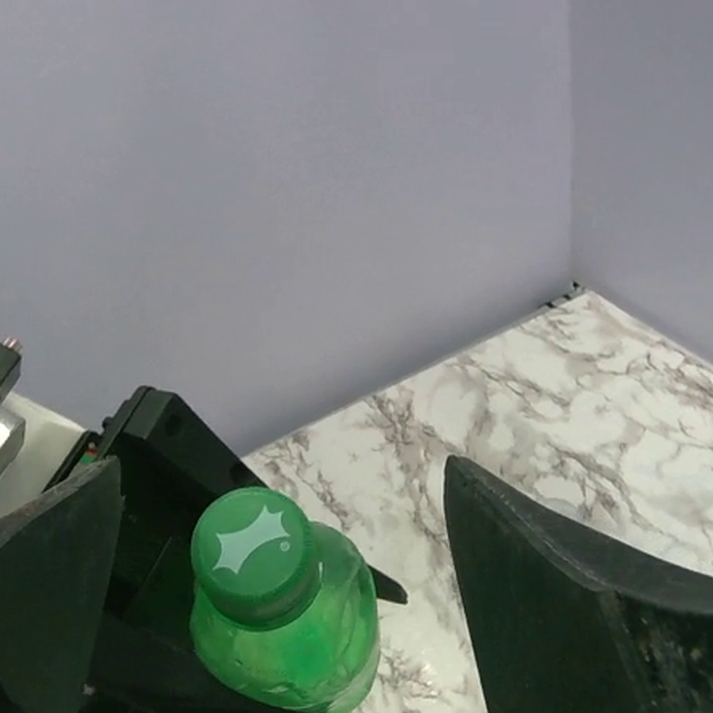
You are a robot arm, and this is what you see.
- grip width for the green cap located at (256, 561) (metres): 0.029
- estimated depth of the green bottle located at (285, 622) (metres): 0.159
